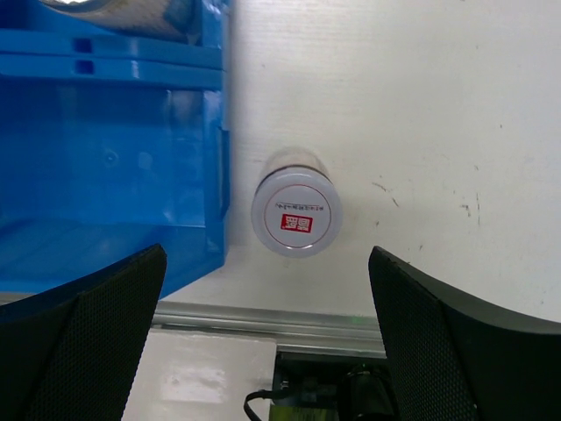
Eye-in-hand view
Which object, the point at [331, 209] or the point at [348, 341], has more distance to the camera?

point at [348, 341]

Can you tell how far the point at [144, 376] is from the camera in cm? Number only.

38.8

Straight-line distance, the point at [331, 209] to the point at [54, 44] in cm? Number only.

18.4

